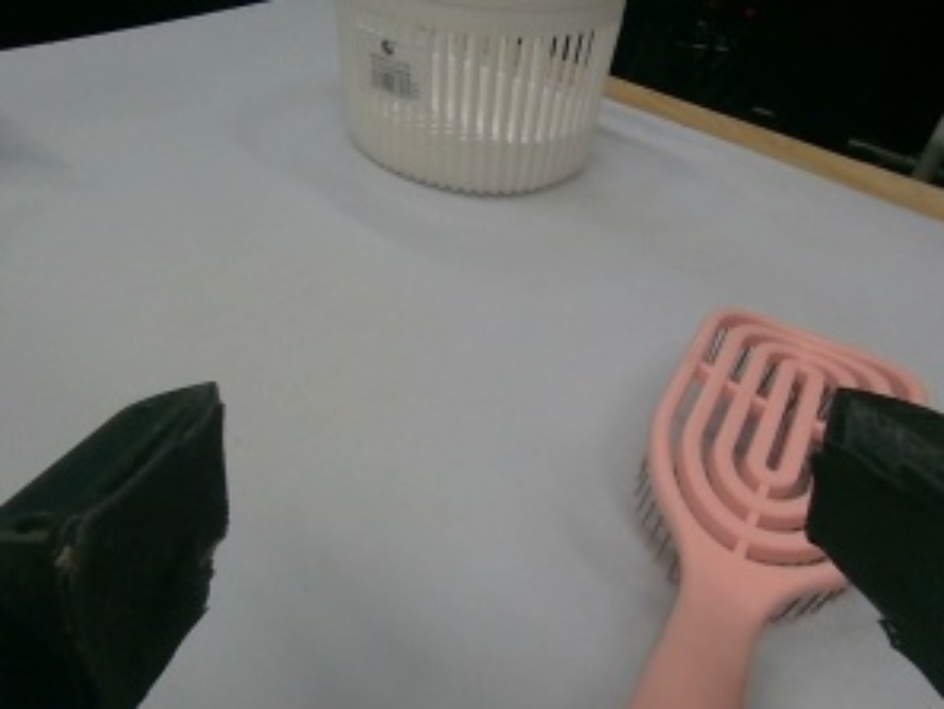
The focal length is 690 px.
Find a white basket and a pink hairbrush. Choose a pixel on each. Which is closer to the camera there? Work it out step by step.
White basket: at (475, 77), depth ≈ 32.7 cm
Pink hairbrush: at (742, 414), depth ≈ 20.8 cm
Comparison: 20.8 < 32.7
Closer to the camera: pink hairbrush
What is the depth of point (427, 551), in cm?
20.7
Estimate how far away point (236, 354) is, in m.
0.268
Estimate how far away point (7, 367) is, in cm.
25.6
